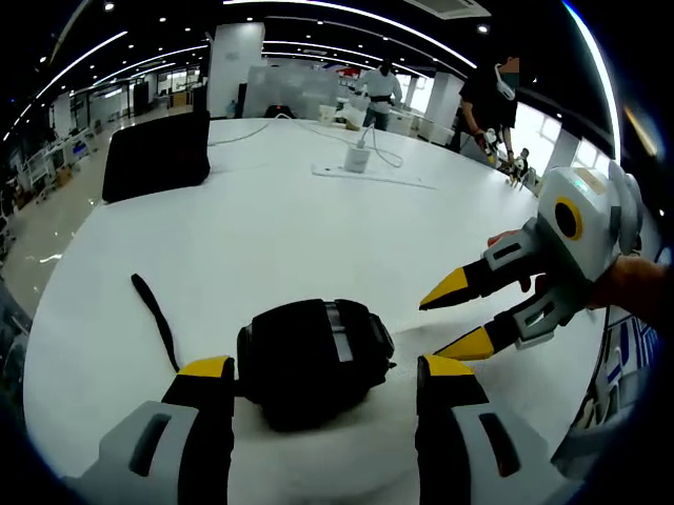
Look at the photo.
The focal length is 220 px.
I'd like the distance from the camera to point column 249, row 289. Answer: Point column 249, row 289 appears at a camera distance of 0.205 meters.
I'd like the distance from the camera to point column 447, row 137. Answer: Point column 447, row 137 appears at a camera distance of 4.670 meters.
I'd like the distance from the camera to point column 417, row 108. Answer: Point column 417, row 108 appears at a camera distance of 5.020 meters.
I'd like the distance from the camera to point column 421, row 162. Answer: Point column 421, row 162 appears at a camera distance of 0.653 meters.
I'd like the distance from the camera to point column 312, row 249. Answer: Point column 312, row 249 appears at a camera distance of 0.259 meters.
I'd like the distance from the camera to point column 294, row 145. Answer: Point column 294, row 145 appears at a camera distance of 0.531 meters.
